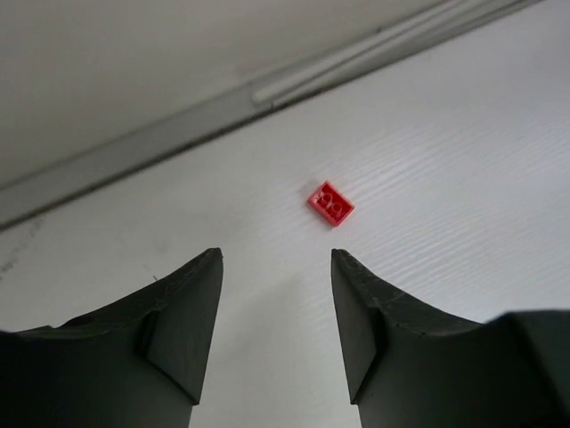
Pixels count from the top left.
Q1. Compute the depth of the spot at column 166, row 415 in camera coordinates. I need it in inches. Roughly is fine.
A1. 3 inches

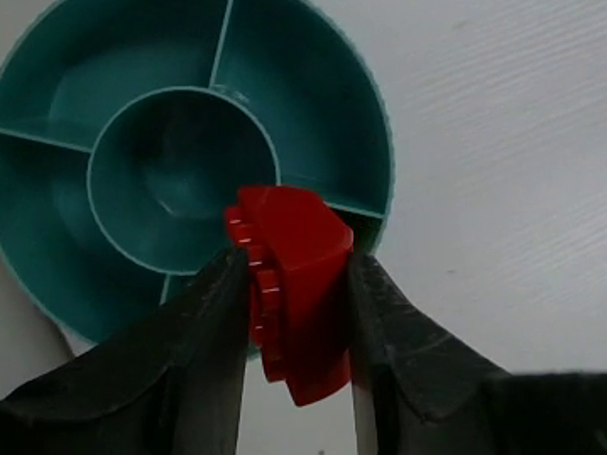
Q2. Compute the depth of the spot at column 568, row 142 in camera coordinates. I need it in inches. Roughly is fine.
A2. 14 inches

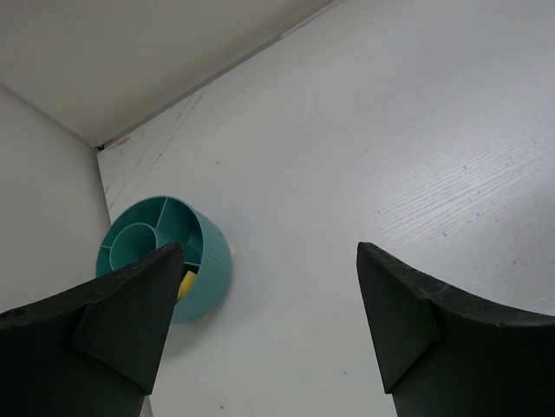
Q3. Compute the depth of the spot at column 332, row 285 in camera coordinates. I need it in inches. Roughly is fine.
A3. 16 inches

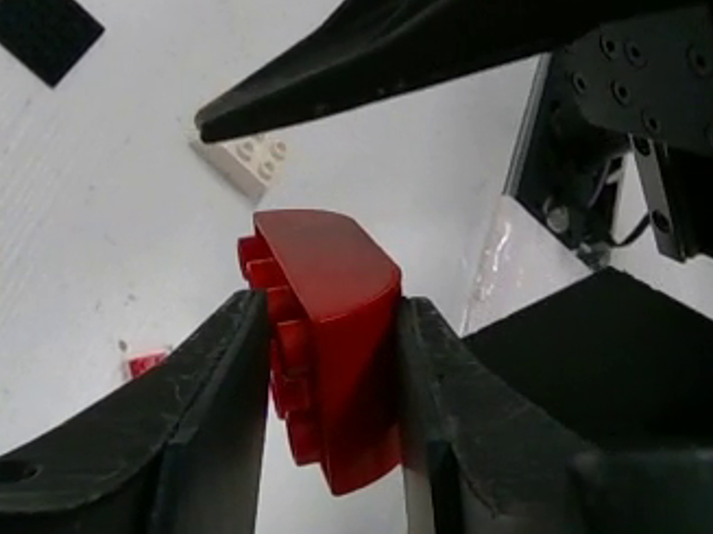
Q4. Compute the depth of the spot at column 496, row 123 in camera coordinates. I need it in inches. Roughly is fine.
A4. 26 inches

